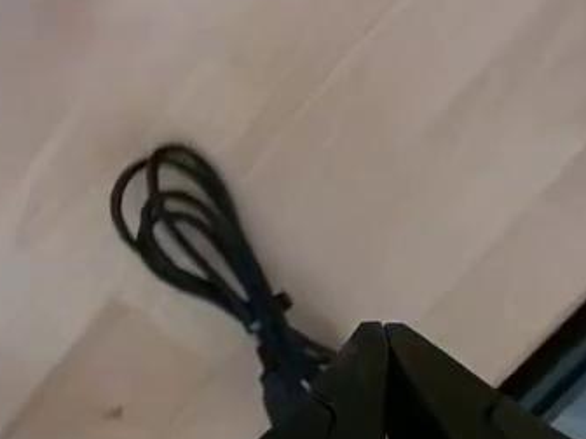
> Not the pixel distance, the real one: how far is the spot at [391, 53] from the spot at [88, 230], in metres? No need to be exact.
0.12 metres.
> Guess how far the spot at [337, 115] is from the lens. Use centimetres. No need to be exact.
19 centimetres.
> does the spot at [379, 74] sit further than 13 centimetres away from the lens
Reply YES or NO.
YES.
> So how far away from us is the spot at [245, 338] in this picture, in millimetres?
206 millimetres.
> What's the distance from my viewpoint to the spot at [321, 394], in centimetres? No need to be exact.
7 centimetres.
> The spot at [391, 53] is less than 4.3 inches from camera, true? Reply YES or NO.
NO.
